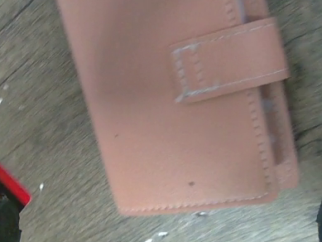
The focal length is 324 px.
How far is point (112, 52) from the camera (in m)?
0.126
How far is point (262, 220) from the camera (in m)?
0.140
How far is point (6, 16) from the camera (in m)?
0.158
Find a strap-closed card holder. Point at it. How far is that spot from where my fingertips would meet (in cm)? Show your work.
Where the fingertips would meet: at (168, 218), depth ≈ 9.5 cm
Strap-closed card holder: at (165, 69), depth ≈ 11.9 cm
Ahead = object depth - fingertip depth = 11.9 - 9.5 = 2.4 cm
Right of the fingertips ≈ -0.1 cm
Down from the fingertips ≈ -4.6 cm
Total distance = √(ahead² + right² + down²) = √(2.4² + (-0.1)² + (-4.6)²) = 5.2 cm
